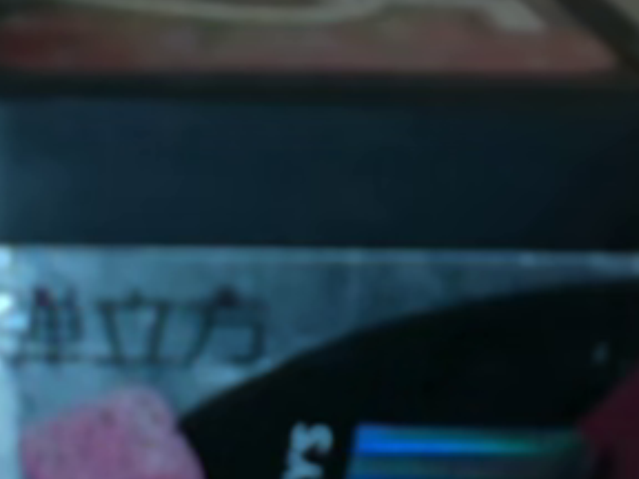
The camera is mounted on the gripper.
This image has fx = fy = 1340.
* **real distance the point at column 480, row 202 to the point at column 103, row 342:** 2.0cm
* **the point at column 240, row 435 camera distance:** 7.1cm
* **3D dist the point at column 427, row 49 to the point at column 240, row 435:** 2.3cm
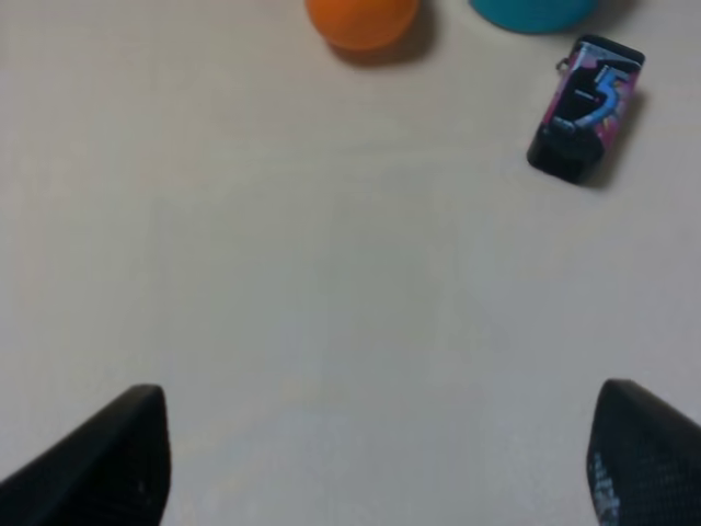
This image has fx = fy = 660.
* **real distance the point at column 644, row 22 to the point at column 307, row 34:** 23.1cm
* **the point at column 307, row 34 camera distance:** 46.5cm
* **3D dist the point at column 199, row 502 to the point at column 552, row 262:** 25.4cm
